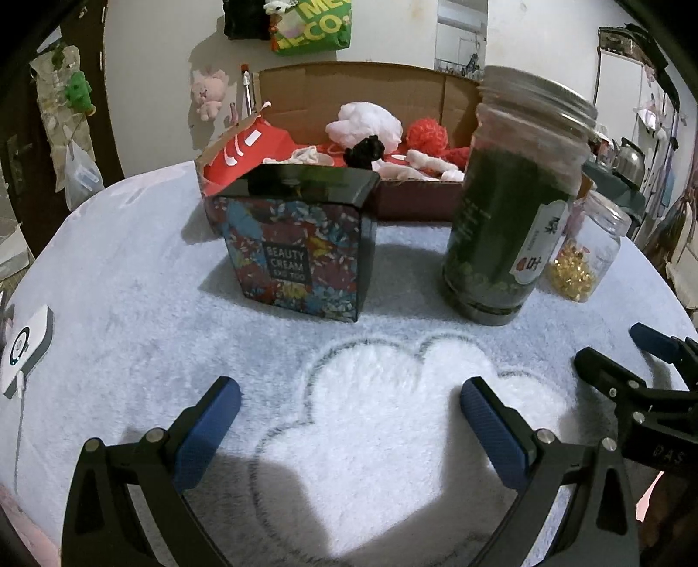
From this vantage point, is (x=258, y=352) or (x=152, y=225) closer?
(x=258, y=352)

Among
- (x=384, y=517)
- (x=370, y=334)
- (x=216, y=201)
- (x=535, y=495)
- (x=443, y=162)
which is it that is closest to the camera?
(x=535, y=495)

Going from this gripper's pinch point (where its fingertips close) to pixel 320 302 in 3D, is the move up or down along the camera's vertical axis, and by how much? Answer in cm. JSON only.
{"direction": "up", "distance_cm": 3.5}

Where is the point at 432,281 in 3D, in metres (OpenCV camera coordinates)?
(0.050, -0.013, 0.157)

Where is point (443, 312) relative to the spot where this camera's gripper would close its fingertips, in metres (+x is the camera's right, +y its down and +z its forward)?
(0.051, -0.030, 0.010)

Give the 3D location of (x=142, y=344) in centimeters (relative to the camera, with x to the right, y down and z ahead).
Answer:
(-11.9, 2.4, 11.8)

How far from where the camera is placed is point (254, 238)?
0.112 m

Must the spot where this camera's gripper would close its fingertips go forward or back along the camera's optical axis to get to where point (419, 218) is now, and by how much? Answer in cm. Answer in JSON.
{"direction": "forward", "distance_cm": 6.8}

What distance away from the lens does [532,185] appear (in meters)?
0.080

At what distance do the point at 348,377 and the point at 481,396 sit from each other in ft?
0.186

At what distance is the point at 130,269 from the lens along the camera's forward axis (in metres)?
0.163

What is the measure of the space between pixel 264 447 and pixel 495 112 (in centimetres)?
16.3

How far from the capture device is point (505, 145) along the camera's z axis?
8.0 cm

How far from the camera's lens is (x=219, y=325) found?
0.130m

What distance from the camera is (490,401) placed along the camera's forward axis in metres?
0.083

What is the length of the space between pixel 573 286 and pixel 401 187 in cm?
14.8

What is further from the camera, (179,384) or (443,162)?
(443,162)

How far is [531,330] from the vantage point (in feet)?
0.431

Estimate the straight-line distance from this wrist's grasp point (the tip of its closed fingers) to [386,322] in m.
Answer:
0.031

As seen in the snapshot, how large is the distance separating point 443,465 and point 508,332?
0.084m

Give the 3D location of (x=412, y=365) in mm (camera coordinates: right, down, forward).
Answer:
(29, 29, 118)

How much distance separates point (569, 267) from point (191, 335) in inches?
9.83

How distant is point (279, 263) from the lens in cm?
11.8

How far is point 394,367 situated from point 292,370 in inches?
1.81

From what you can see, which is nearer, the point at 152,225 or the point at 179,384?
the point at 179,384

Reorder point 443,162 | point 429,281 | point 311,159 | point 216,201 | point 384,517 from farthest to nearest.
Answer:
1. point 443,162
2. point 311,159
3. point 429,281
4. point 216,201
5. point 384,517

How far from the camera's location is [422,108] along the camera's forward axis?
328 mm
